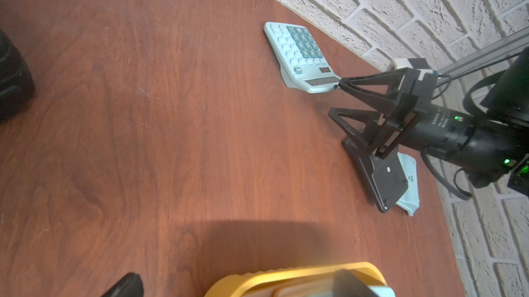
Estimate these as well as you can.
Query: Say left or right: where is the gripper relative to the shallow yellow plastic storage box at (365, 272) in the picture?
Result: Left.
Query: Give the sideways direction in the photo in which the white calculator at (307, 72) must be moved to align with the gripper.
Result: Left.
Query: The shallow yellow plastic storage box at (365, 272) is the goal: which vertical direction on screen gets the white calculator at (307, 72) there?
Result: Down.
Query: Would the fingertips stop short of being level with the white calculator at (307, 72) if the gripper moved 200 mm the way it points? Yes or no?
Result: Yes.
